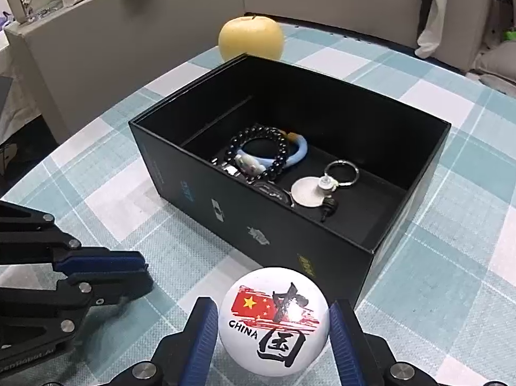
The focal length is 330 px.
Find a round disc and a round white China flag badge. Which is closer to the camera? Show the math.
Round disc: pixel (321, 185), depth: about 23.2 cm
Round white China flag badge: pixel (274, 322), depth: about 11.6 cm
Comparison: 11.6 < 23.2
Answer: round white China flag badge
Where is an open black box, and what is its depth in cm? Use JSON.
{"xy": [372, 220], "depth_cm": 22.2}
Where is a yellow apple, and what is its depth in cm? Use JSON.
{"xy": [250, 38], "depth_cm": 31.0}
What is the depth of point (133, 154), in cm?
28.6
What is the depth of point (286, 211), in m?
0.144
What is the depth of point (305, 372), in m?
0.163
